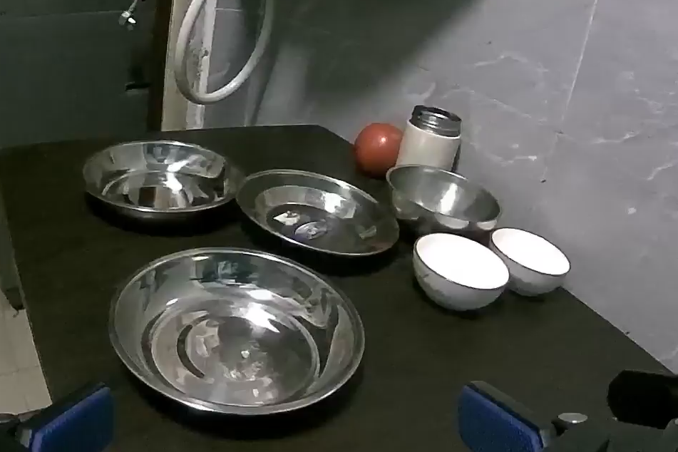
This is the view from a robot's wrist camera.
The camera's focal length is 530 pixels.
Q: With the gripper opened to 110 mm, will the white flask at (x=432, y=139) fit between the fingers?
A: Yes.
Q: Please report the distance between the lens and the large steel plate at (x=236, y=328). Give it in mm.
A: 360 mm.
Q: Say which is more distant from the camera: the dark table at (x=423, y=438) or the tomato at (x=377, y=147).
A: The tomato.
